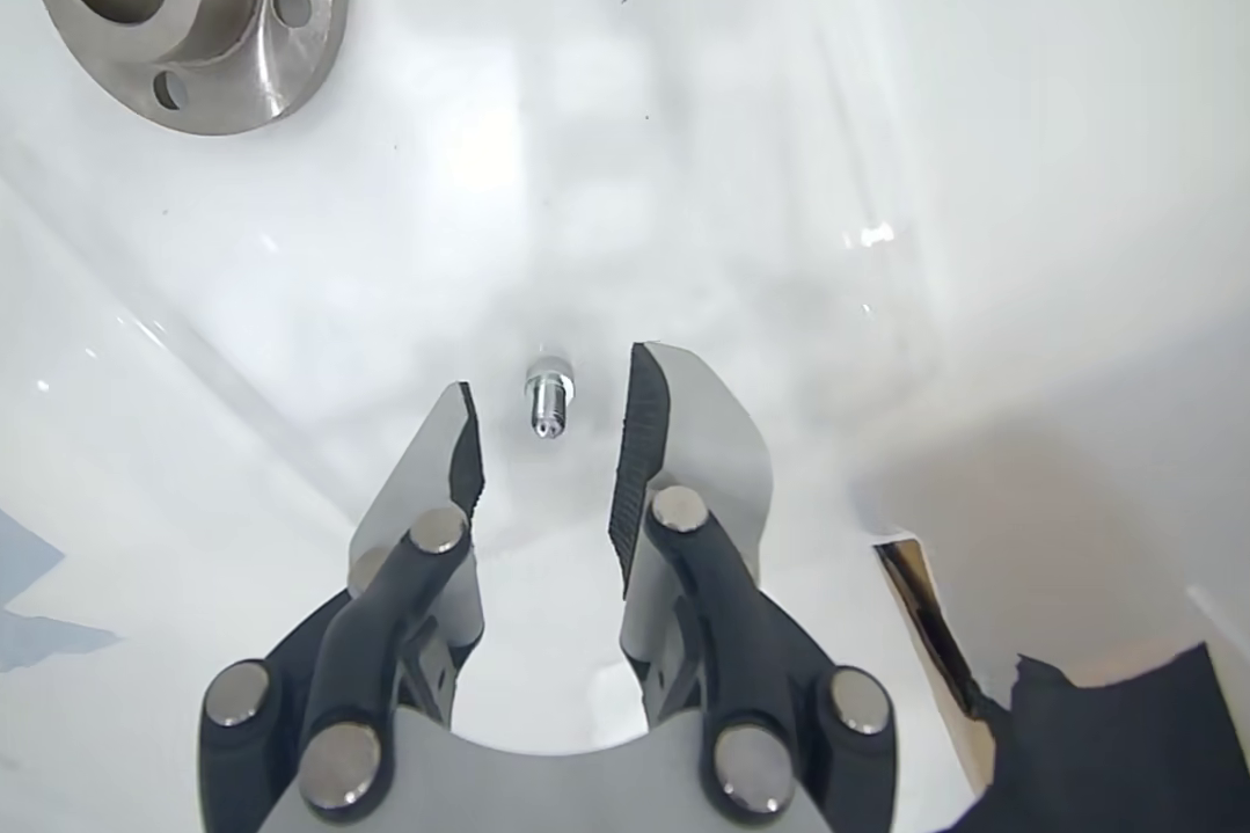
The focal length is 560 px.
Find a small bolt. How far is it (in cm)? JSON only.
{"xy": [548, 406], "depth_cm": 14.2}
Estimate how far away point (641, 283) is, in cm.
13.8
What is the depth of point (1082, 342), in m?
0.145
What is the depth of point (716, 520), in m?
0.087
